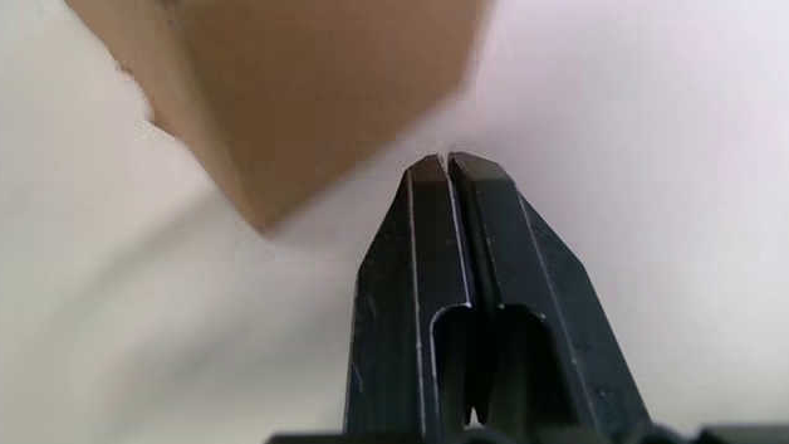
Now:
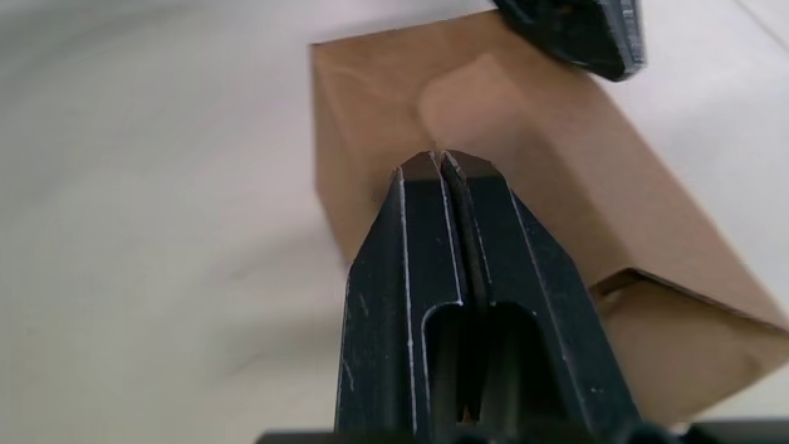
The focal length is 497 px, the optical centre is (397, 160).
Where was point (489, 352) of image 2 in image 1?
on the gripper
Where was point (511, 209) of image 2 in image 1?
on the gripper
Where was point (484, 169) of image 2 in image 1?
on the gripper
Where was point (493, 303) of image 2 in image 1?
on the gripper
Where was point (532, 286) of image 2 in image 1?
on the gripper
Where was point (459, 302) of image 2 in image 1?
on the gripper
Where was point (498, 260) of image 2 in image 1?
on the gripper
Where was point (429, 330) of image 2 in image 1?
on the gripper
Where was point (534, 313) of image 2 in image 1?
on the gripper
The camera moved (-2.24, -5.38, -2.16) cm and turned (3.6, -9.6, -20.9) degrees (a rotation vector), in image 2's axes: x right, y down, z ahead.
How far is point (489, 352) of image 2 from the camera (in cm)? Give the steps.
In image 1: it moves with the camera, so can't triangulate
Depth by eye ≈ 6.3 cm
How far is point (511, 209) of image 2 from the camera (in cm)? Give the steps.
In image 1: it moves with the camera, so can't triangulate
Depth by eye ≈ 7.4 cm
